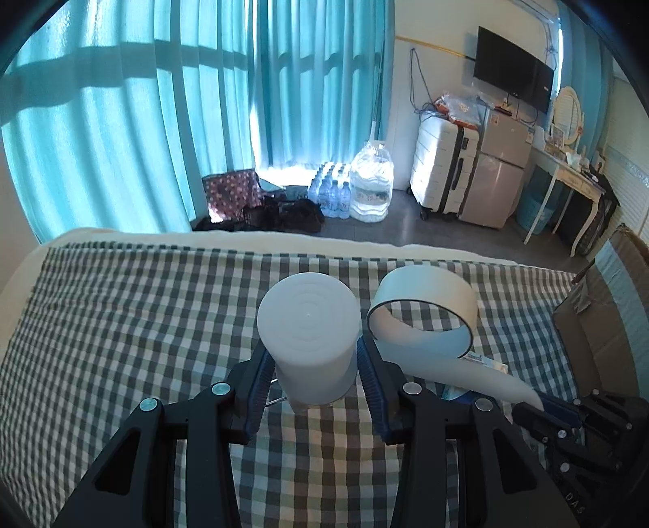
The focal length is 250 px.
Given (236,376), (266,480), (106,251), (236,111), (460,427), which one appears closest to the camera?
(460,427)

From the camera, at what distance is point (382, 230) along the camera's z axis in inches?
52.85

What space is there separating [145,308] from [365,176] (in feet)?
3.955

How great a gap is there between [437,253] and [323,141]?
1.672 metres

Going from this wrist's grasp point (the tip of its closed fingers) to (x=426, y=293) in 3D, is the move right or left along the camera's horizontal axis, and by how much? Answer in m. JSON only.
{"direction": "right", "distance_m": 0.066}

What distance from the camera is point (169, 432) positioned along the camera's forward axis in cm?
6.0

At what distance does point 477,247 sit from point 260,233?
1.433 m

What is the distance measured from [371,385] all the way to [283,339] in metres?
0.037

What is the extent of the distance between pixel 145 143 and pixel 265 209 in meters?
0.666

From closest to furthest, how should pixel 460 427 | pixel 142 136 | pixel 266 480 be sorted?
pixel 460 427 → pixel 266 480 → pixel 142 136

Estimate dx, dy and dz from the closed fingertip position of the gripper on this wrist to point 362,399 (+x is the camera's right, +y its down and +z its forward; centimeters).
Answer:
(3.6, 5.5, 3.8)

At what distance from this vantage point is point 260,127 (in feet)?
5.020

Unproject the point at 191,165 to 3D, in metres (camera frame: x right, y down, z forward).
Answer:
(-0.570, -0.523, 0.973)

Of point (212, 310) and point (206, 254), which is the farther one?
point (206, 254)

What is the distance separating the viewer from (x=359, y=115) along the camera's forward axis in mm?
1444

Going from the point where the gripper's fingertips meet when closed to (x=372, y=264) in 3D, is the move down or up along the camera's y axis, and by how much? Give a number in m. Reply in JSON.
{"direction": "up", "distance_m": 0.049}

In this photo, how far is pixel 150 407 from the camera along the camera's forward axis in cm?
6.1

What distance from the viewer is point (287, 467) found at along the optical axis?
0.131 metres

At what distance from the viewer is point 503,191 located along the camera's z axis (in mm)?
1202

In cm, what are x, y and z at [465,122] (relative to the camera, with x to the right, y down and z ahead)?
(82.8, -85.7, 99.1)

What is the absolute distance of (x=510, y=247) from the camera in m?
1.290

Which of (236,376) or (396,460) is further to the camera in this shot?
(396,460)

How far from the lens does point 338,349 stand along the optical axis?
0.086 m

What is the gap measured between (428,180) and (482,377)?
56.02 inches

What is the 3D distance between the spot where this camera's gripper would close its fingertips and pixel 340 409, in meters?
0.070

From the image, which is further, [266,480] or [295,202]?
[295,202]

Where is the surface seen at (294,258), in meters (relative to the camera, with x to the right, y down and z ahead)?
(-0.020, -0.019, 0.242)
